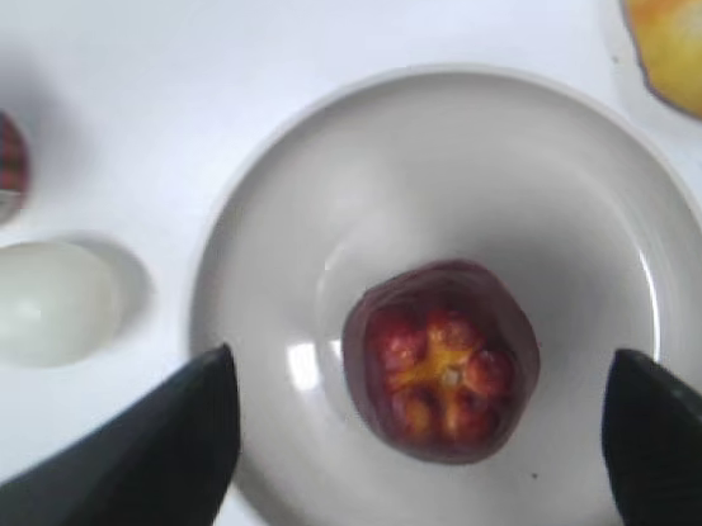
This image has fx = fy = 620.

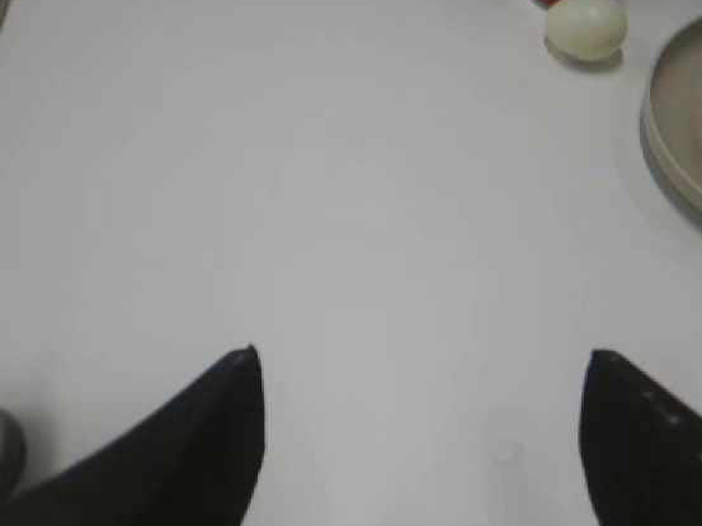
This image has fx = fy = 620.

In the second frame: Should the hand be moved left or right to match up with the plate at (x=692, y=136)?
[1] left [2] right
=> 2
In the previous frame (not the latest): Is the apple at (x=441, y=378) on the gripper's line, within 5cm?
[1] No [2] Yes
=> 2
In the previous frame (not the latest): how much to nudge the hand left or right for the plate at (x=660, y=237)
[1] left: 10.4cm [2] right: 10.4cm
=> 2
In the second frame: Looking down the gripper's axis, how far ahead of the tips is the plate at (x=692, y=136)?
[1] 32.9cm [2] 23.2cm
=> 1
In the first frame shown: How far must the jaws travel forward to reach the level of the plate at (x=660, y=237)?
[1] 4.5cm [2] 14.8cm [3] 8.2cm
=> 2
